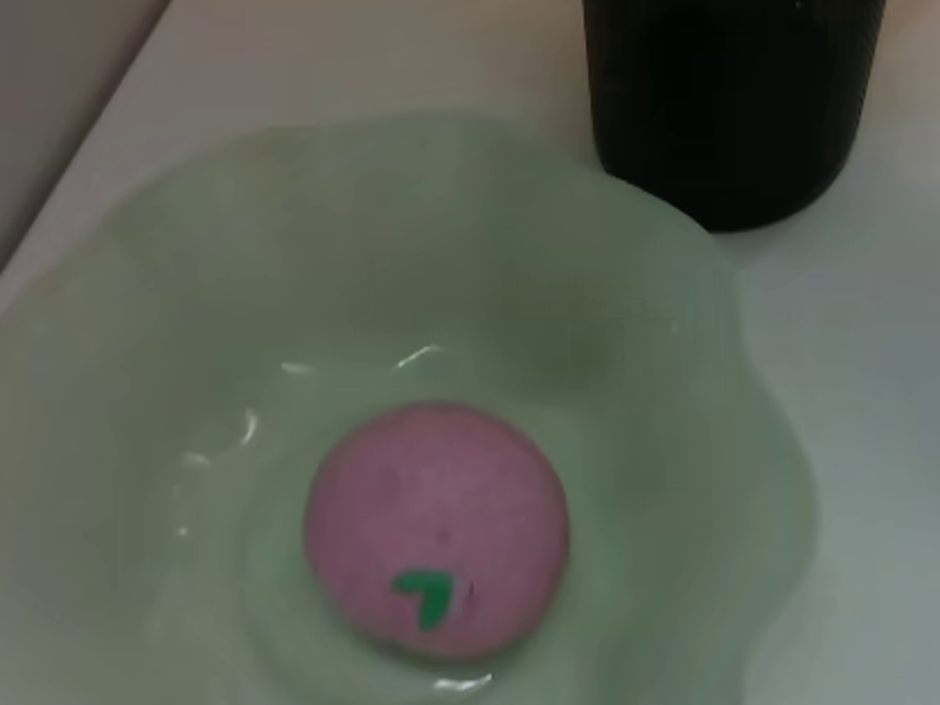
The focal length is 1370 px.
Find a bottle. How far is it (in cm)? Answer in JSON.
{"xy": [726, 84], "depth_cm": 35.0}
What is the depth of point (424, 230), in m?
0.382
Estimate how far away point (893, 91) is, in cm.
42.1
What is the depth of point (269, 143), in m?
0.373
